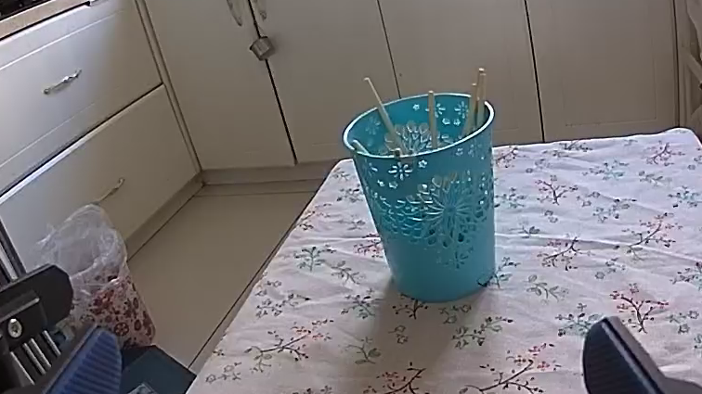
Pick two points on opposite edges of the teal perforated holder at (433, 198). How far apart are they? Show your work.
True size: about 19.6 cm
Edges: (416, 96), (431, 302)
Size in the image = sqrt((431 - 416)^2 + (302 - 96)^2) = 207 px
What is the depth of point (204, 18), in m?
1.596
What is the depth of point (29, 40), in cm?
124.6
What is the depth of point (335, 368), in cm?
45.8
